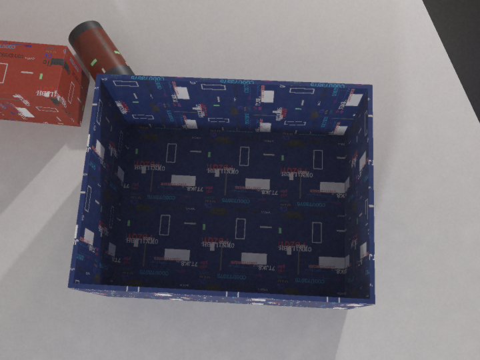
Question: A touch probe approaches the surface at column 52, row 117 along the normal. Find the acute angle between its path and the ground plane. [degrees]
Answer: 0

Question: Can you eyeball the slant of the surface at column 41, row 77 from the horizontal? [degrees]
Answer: 0

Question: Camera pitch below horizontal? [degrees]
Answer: 75

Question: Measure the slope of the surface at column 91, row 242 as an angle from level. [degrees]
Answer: 90

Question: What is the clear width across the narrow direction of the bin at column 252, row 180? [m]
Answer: 0.246

